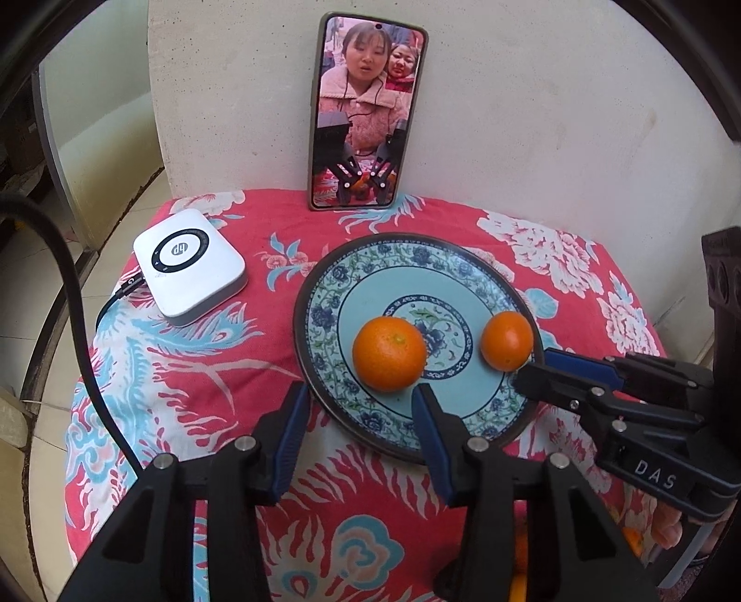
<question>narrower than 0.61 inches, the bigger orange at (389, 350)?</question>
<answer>no</answer>
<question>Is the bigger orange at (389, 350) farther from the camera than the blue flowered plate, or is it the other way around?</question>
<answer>The blue flowered plate is deeper.</answer>
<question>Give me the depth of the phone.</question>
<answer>I'd estimate 7.3 inches.</answer>
